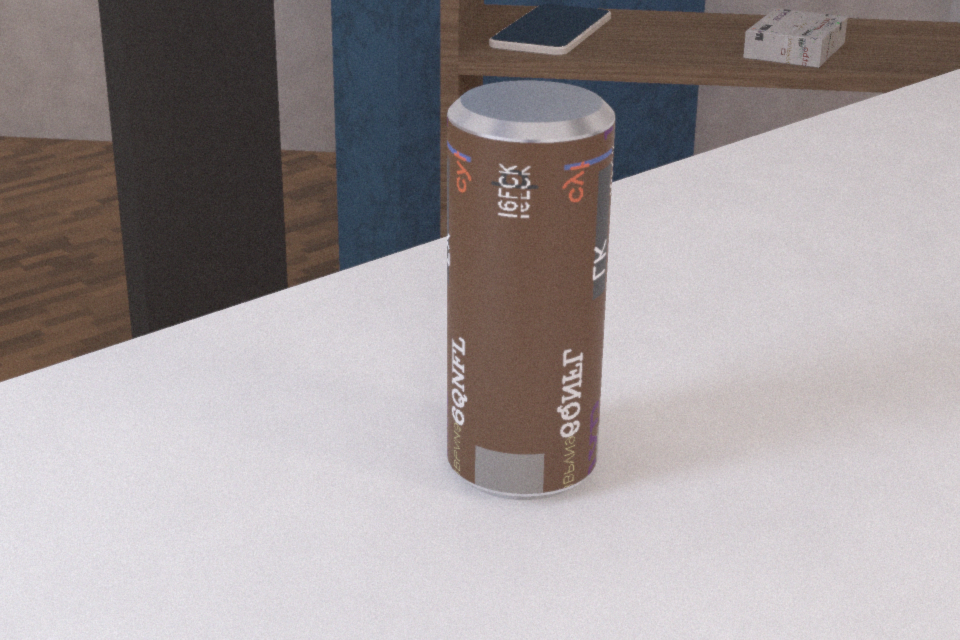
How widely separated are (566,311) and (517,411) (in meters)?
0.038

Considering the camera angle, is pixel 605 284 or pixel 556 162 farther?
pixel 605 284

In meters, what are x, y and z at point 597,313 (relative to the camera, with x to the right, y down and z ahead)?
(0.038, -0.002, 0.483)

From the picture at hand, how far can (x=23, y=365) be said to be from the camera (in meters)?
2.139

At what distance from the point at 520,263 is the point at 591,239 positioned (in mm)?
25

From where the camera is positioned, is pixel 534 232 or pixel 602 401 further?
pixel 602 401

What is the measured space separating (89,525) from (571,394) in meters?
0.165

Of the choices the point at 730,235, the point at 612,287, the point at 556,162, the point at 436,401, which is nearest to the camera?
the point at 556,162

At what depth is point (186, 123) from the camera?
1861 mm

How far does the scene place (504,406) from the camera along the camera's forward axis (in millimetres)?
484

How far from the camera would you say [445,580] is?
46.1 centimetres

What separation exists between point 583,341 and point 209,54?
4.789 feet

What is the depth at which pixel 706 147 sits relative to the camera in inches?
114.60

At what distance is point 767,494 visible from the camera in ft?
1.667

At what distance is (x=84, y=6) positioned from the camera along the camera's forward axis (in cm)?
293.4

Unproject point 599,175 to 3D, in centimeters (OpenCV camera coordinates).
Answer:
(3.7, -4.5, 45.9)

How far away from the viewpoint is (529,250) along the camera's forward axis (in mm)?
459
